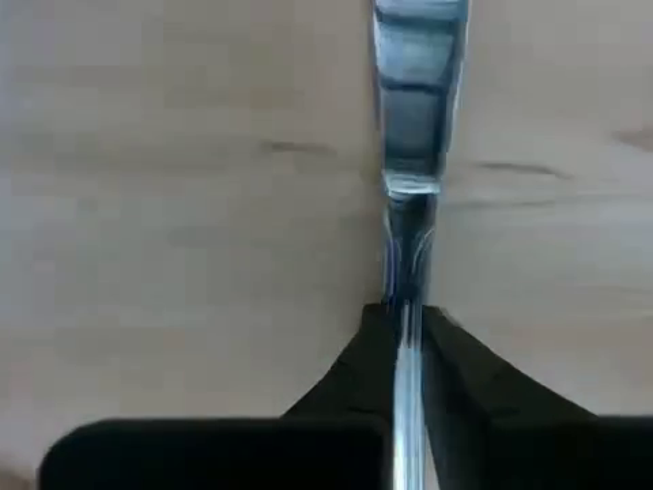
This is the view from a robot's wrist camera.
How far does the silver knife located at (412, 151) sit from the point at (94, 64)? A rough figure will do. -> ~3 in
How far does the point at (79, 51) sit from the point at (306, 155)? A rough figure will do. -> ~2 in
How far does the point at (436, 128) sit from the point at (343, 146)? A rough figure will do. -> ~1 in
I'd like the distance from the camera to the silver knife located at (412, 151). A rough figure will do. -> ~4 in
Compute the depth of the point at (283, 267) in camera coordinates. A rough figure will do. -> ~4 in
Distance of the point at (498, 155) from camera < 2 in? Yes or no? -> No
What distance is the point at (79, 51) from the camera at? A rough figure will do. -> ~3 in
